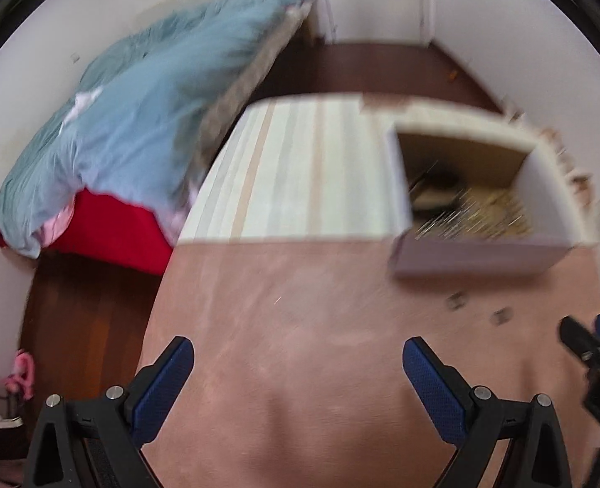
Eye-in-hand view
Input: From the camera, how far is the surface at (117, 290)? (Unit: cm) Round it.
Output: approximately 82 cm
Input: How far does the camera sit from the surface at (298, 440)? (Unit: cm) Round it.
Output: approximately 16 cm
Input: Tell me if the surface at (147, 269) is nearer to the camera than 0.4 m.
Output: no
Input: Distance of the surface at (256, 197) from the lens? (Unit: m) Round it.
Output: approximately 0.29 m
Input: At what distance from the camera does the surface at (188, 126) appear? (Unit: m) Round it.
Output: approximately 0.34 m
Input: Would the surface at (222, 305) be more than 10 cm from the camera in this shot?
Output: yes
